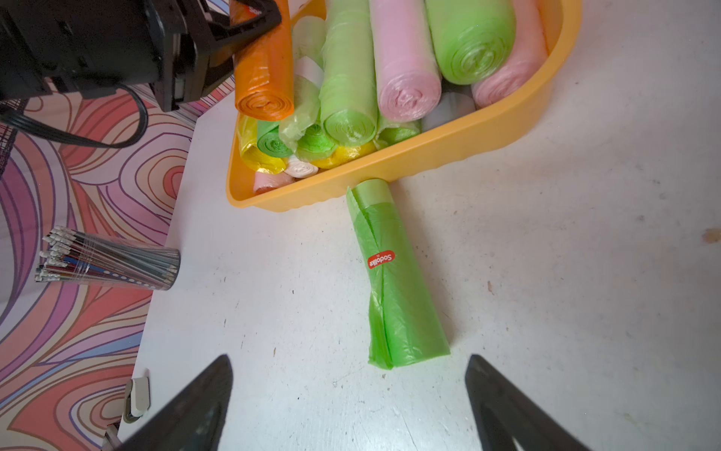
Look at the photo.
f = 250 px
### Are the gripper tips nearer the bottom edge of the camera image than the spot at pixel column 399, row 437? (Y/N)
N

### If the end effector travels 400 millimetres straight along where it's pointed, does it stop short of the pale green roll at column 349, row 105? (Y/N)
N

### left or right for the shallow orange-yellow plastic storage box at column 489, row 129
right

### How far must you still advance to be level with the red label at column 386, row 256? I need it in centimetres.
11 centimetres

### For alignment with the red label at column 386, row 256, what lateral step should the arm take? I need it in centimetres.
right by 3 centimetres

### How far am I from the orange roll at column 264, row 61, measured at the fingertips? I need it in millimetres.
207 millimetres

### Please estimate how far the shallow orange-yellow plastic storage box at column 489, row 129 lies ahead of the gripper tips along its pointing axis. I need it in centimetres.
11 centimetres

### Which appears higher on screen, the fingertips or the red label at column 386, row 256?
the red label at column 386, row 256

